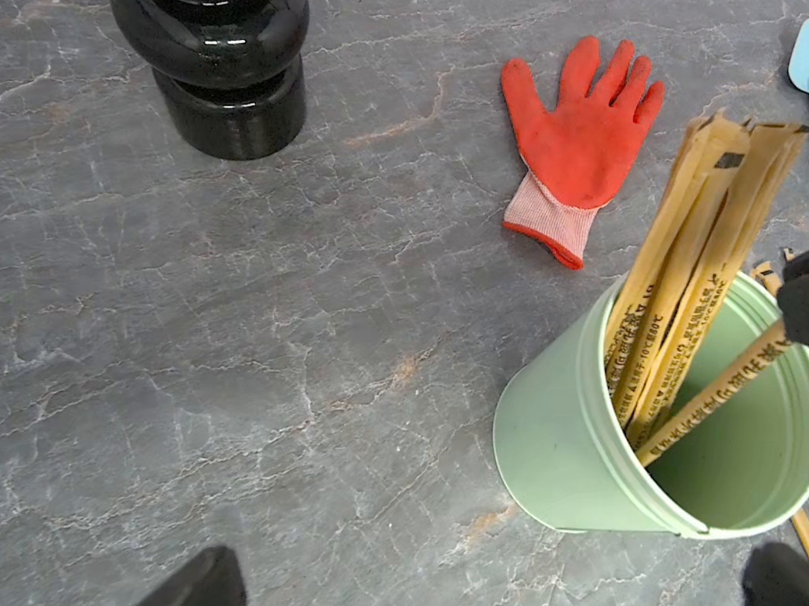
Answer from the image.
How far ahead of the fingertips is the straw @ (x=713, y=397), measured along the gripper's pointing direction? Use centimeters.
roughly 8.4 centimeters
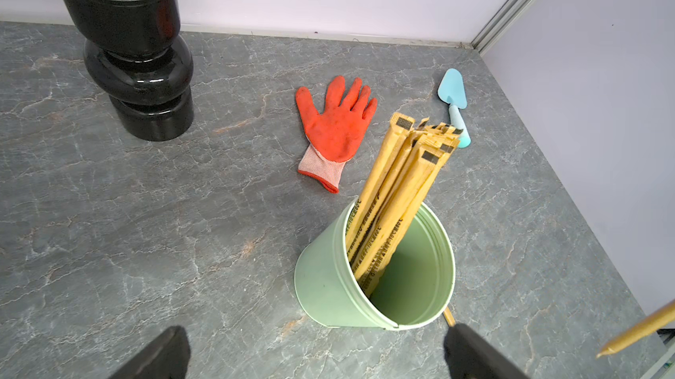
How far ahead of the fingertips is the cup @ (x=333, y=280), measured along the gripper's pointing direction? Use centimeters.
roughly 9.9 centimeters
